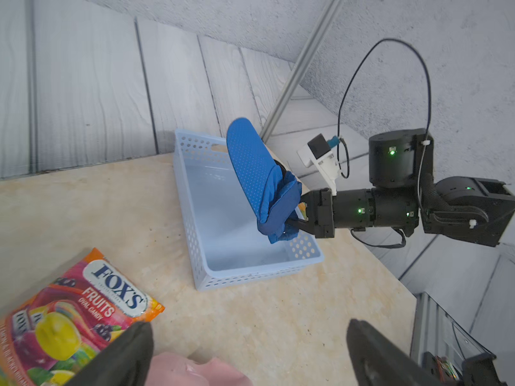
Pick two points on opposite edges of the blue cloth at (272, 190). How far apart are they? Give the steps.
Real size ≈ 19.1 cm
Edges: (243, 118), (292, 238)
Size in pixels = √((292 - 243)² + (238 - 118)²) = 130 px
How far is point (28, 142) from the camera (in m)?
0.341
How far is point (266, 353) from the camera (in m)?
0.346
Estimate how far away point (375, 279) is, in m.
0.594
